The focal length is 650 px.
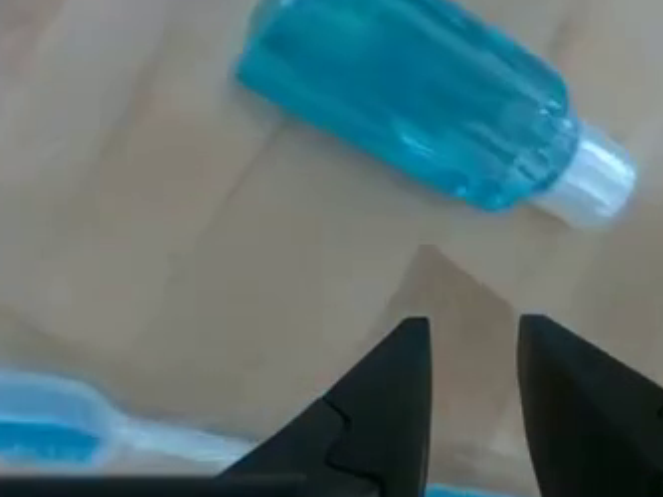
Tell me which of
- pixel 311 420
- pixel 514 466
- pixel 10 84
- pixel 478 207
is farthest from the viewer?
pixel 514 466

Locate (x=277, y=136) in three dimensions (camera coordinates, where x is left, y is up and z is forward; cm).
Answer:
(1.1, 2.4, 13.7)

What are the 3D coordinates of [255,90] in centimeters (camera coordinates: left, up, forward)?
(1.4, 3.0, 12.6)

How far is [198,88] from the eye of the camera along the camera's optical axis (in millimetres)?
130

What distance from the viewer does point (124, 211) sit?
12.9 cm

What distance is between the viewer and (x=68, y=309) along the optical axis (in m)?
0.129

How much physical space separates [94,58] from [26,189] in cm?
2.7

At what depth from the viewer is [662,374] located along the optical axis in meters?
0.184

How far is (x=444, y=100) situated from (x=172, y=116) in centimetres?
5.3

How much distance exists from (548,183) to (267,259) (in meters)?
0.063

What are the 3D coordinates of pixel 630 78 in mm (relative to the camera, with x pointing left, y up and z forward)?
(-82, 47, 166)

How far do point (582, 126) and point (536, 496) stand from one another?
10.2cm

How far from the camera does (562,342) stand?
89 millimetres

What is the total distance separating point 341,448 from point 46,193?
8.6 cm

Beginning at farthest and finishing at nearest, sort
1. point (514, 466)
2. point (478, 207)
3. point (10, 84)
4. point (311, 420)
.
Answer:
point (514, 466), point (478, 207), point (10, 84), point (311, 420)

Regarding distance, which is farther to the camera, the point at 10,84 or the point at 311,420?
the point at 10,84

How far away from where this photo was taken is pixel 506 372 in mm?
165

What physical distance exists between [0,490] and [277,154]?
105 mm

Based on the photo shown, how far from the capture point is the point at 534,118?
132 mm

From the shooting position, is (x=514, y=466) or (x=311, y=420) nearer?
(x=311, y=420)

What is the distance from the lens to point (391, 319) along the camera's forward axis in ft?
0.497

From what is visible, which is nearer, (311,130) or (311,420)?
(311,420)

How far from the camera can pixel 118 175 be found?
5.05 inches
